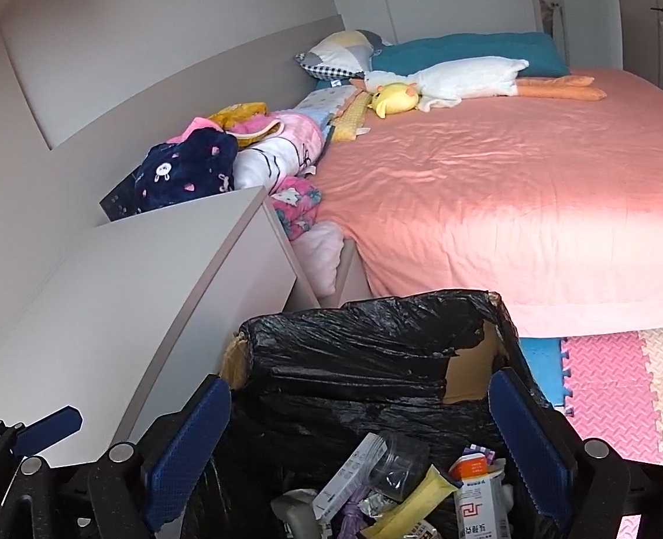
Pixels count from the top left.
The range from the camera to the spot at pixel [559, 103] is 111.0 centimetres.
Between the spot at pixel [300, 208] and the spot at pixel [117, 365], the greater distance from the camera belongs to the spot at pixel [300, 208].
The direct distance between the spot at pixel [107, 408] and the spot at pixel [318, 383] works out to 26.8 centimetres.
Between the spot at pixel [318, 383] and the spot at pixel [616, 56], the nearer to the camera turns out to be the spot at pixel [318, 383].
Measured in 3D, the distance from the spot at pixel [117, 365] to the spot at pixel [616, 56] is 440.6 centimetres.
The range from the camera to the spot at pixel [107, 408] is 28.3 centimetres.
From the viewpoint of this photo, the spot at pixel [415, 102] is 137.0 centimetres away.
